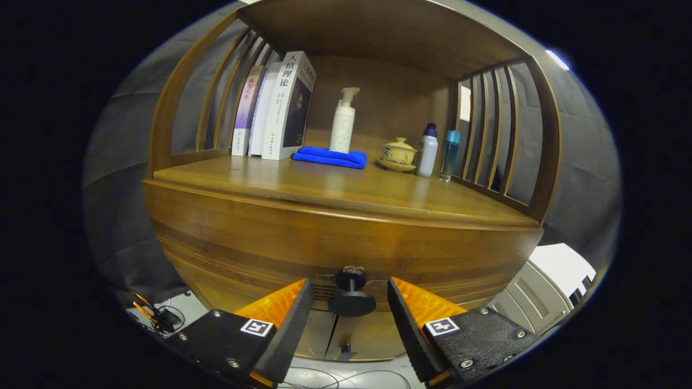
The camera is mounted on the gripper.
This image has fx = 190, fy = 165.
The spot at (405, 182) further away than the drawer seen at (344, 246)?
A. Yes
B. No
A
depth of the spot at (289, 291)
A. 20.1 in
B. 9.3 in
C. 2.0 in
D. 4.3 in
D
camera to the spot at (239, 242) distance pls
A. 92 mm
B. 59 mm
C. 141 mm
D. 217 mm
C
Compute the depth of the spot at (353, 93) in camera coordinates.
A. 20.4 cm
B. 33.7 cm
B
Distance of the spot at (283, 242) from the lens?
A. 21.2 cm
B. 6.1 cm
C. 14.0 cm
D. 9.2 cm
C
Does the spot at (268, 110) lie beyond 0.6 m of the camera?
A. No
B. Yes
A
